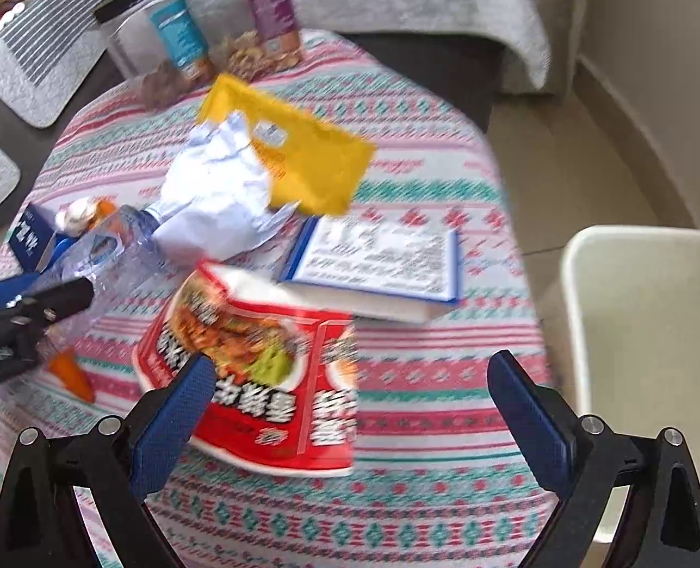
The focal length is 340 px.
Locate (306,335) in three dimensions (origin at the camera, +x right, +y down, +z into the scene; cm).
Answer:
(-1.9, 2.3, 14.6)

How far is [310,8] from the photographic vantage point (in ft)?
0.975

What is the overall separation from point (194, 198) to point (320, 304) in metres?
0.087

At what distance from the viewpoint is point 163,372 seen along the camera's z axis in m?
0.153

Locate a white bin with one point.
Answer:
[663, 343]

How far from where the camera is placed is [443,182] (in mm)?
221

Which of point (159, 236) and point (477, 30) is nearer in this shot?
point (159, 236)

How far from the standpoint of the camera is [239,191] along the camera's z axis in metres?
0.167

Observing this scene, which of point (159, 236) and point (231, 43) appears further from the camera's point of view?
point (231, 43)

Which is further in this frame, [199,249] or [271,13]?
[271,13]

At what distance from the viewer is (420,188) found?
22.2 cm

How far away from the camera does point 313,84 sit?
269 millimetres

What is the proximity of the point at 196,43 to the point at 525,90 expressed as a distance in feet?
2.001

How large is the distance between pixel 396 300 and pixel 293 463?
0.321 feet

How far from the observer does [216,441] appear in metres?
0.142

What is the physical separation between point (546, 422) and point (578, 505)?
28 mm

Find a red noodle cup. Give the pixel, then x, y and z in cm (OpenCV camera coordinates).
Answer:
(266, 370), at (-3.8, 4.0, 14.6)

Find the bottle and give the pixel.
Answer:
[125,256]

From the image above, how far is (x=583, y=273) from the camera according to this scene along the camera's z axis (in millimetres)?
219

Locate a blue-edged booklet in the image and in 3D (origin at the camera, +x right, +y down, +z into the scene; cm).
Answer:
(381,261), at (1.6, -1.2, 17.7)

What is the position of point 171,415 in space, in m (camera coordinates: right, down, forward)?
(-0.049, 0.037, 0.078)
